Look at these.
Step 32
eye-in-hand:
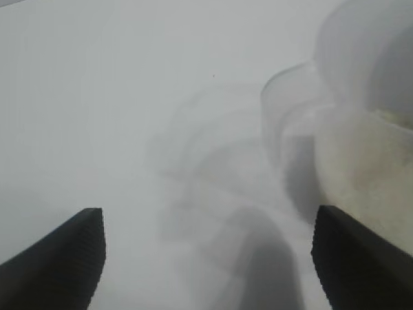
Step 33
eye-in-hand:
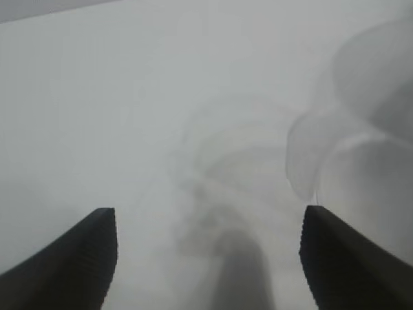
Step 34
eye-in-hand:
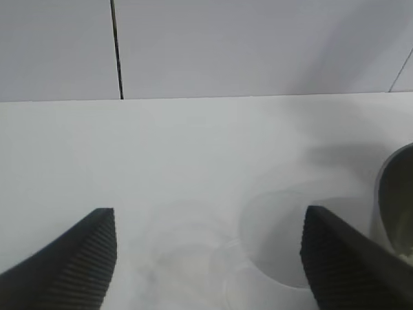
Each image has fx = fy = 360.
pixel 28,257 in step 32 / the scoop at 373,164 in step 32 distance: 0.154 m.
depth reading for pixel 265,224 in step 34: 0.327 m.
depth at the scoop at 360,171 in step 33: 0.192 m.
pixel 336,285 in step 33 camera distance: 0.096 m.
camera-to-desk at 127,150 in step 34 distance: 0.390 m.
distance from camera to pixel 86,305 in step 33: 0.099 m.
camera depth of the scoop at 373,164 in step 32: 0.174 m.
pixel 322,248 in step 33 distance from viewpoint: 0.105 m.
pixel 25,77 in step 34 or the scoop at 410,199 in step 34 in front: The scoop at 410,199 in step 34.
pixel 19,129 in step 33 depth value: 0.256 m.
